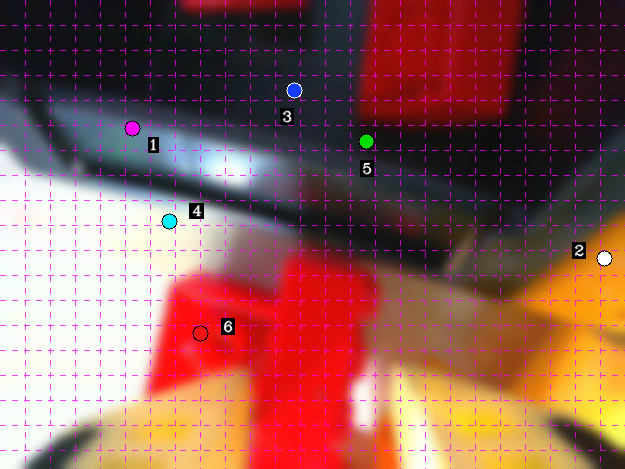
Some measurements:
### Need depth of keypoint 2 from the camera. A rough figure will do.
Looks like 6 cm.

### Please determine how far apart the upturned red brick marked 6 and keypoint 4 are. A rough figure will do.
Around 4 cm, point to point.

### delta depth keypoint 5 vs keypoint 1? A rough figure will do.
Estimated 3 cm.

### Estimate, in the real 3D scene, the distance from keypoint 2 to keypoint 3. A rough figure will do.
Close to 9 cm.

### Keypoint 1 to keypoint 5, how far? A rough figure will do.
That's roughly 6 cm.

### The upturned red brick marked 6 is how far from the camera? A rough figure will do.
About 11 cm from the camera.

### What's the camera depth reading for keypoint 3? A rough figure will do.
Depth: 11 cm.

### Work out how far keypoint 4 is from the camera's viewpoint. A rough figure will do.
Maybe 12 cm.

